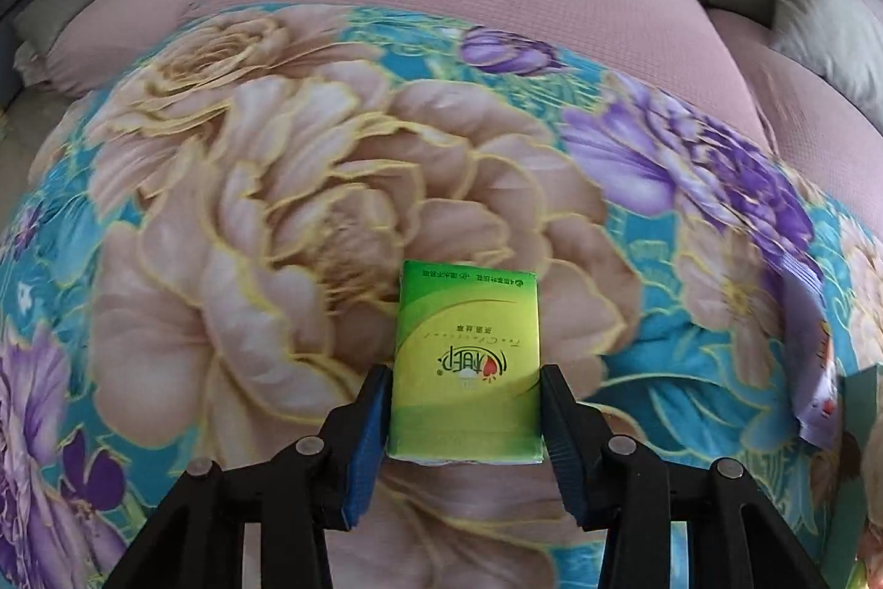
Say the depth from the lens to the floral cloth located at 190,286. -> 13.3 cm.
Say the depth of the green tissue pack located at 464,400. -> 10.5 cm.
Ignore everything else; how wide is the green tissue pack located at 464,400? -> 4.3 cm.
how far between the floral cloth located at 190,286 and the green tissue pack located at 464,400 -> 12.5 cm.
